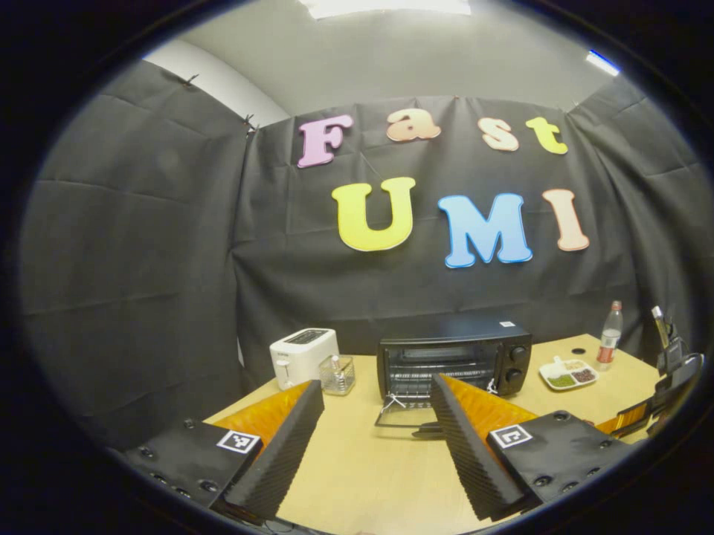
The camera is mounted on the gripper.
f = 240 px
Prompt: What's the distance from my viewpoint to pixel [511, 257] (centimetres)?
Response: It's about 79.7 cm away.

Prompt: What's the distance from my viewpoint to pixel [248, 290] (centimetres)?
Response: It's about 102.2 cm away.

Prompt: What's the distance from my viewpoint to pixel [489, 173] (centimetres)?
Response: It's about 84.9 cm away.

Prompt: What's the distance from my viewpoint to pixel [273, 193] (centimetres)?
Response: It's about 108.7 cm away.

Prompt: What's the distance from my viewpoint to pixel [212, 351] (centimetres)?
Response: It's about 79.7 cm away.

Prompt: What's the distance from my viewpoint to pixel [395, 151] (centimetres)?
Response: It's about 97.9 cm away.

